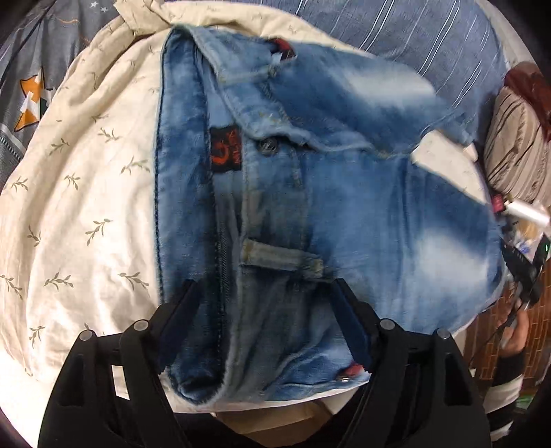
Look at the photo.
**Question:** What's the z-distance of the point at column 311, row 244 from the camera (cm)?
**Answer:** Roughly 12.4cm from the viewpoint.

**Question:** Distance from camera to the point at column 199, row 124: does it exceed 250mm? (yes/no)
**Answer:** no

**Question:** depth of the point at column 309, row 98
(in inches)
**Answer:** I'd say 6.0in.

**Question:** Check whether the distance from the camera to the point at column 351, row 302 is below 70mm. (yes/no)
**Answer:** no

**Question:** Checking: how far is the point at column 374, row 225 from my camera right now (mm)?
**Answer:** Its depth is about 135mm.

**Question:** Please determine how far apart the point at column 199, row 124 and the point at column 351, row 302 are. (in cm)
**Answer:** That's roughly 13.8cm.

